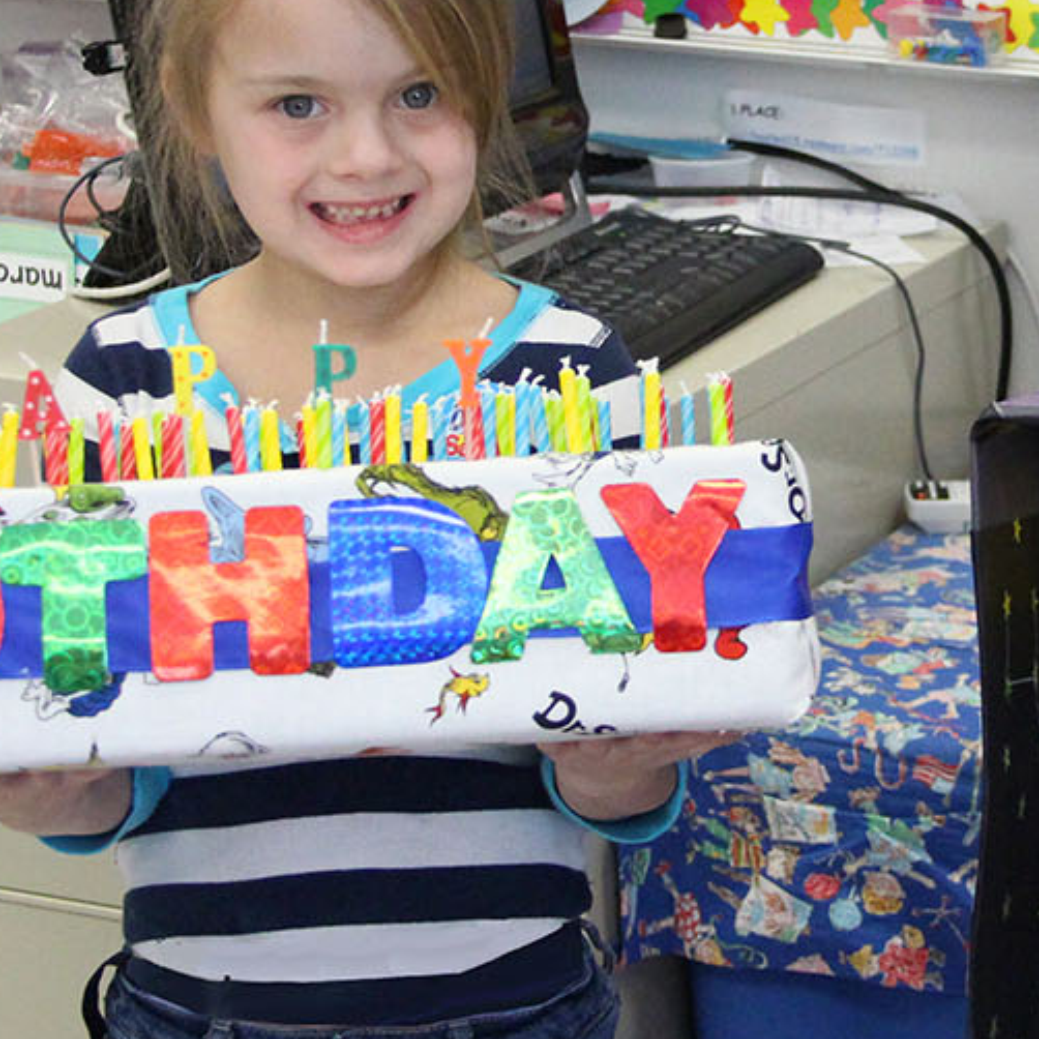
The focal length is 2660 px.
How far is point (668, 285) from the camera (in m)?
1.66
